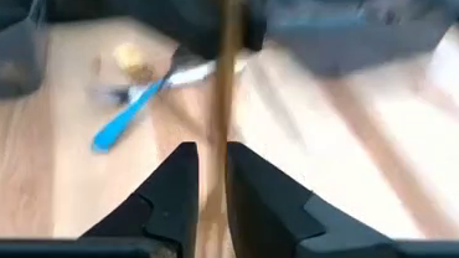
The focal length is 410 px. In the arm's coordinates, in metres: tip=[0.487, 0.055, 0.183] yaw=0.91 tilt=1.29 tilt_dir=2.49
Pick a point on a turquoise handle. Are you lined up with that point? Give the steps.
Turquoise handle: pixel (108, 137)
Where the gripper would land if it went straight down: below the picture
Error right in the picture ≈ -0.073 m
Error up in the picture ≈ 0.187 m
Picture right, in the arm's axes = (cos(yaw), sin(yaw)) = (cos(0.91), sin(0.91)) = (0.614, 0.790)
Picture up, in the arm's axes = (-sin(yaw), cos(yaw)) = (-0.790, 0.614)
Move = error right · picture right + error up · picture up = -0.073 · (0.614, 0.790) + 0.187 · (-0.790, 0.614) = (-0.193, 0.057) m
New position = tip + move = (0.487, 0.055) + (-0.193, 0.057) = (0.294, 0.112) m
Distance to move = √((-0.193)² + 0.057²) = 0.201 m
Lined up (within 0.02 m)? 0.201 ≥ 0.02, so no
